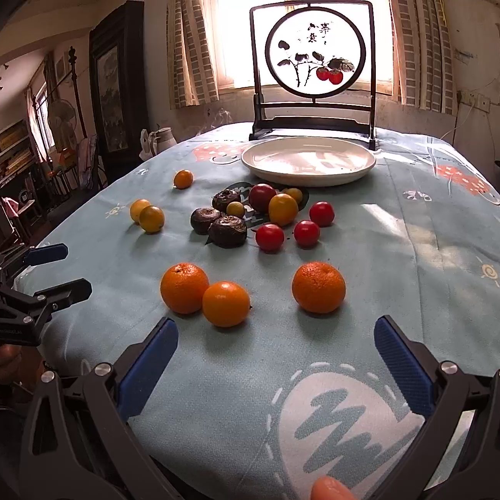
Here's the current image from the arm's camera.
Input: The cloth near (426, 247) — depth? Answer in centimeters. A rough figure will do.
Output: 23 centimeters, roughly.
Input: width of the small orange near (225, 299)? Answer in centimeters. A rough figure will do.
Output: 4 centimeters
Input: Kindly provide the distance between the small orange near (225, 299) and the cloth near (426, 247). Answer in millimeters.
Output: approx 221 millimeters
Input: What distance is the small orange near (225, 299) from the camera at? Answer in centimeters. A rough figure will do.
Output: That's 17 centimeters.
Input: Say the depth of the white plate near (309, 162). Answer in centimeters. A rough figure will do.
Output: 45 centimeters or so.
